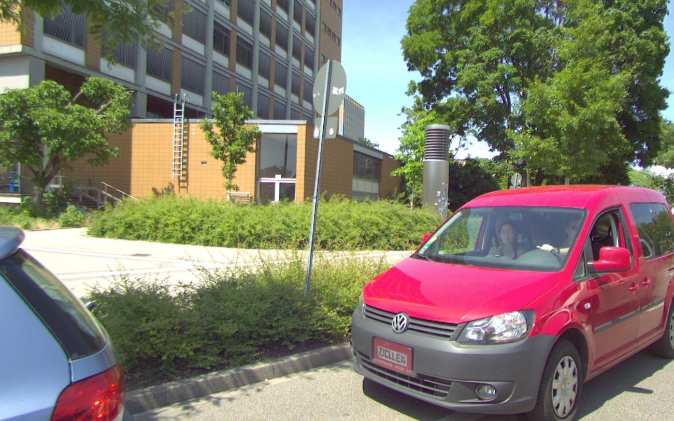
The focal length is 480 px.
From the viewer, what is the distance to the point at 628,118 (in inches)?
1228

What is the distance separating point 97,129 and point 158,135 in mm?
3491

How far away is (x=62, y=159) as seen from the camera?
70.2ft

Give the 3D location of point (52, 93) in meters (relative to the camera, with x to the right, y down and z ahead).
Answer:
(-11.66, -4.62, 19.57)

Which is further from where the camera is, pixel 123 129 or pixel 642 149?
pixel 642 149

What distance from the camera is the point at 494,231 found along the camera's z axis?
18.1 ft

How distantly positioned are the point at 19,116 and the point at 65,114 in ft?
6.66

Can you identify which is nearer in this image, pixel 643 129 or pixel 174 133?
pixel 174 133

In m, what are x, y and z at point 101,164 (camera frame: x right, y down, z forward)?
(-10.13, -1.89, 20.50)

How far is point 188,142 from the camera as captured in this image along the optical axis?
2372cm

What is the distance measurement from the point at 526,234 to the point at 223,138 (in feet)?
41.9

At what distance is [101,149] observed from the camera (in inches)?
799

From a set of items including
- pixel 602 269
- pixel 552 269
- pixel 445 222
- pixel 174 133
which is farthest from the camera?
pixel 174 133

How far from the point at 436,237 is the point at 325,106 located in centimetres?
184

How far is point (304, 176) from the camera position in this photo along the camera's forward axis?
22.4 metres

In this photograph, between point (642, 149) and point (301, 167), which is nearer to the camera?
point (301, 167)

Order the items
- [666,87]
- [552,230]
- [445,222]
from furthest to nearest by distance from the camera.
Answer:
[666,87] > [552,230] > [445,222]

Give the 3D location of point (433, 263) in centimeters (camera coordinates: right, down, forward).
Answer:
(84, 45, 417)

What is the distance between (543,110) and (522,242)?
6.30 m

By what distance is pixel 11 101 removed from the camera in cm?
1950

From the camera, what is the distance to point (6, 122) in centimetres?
1959

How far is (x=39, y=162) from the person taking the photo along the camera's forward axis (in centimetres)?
2445

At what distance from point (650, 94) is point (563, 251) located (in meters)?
29.6
